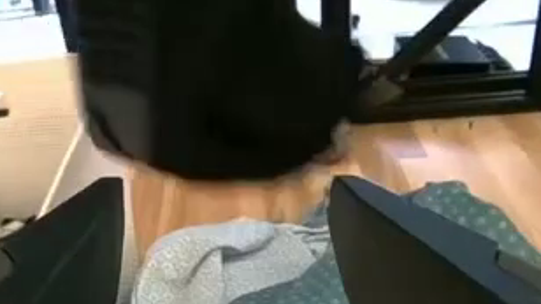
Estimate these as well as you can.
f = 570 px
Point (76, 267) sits 6.9 cm from the camera.
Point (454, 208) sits 36.3 cm from the camera.
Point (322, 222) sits 53.7 cm from the camera.
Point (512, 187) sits 65.8 cm from the camera.
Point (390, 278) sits 8.6 cm from the camera.
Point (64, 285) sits 6.5 cm from the camera.
